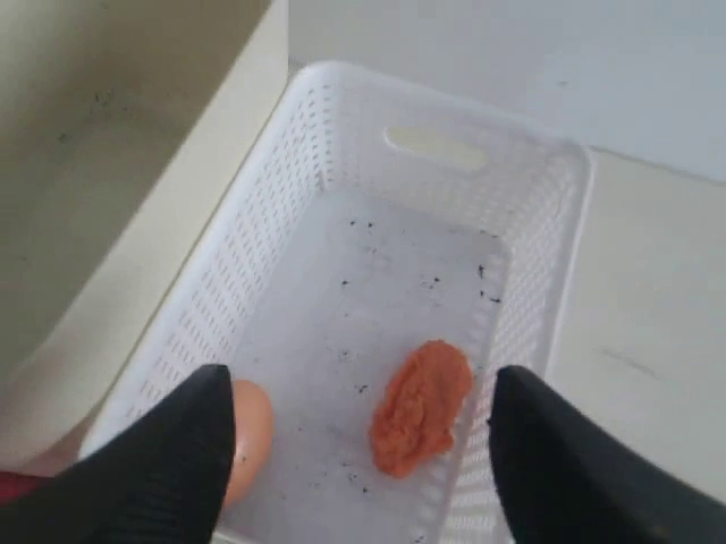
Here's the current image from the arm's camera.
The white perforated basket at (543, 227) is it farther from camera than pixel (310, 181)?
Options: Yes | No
No
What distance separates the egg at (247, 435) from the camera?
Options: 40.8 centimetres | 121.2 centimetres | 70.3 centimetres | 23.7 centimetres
23.7 centimetres
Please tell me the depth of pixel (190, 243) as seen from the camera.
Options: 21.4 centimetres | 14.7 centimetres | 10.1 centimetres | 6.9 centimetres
21.4 centimetres
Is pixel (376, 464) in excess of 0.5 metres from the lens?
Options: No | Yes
No
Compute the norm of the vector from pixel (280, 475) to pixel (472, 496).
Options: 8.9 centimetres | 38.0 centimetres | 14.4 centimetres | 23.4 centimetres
8.9 centimetres
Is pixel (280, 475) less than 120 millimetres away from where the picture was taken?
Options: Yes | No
No
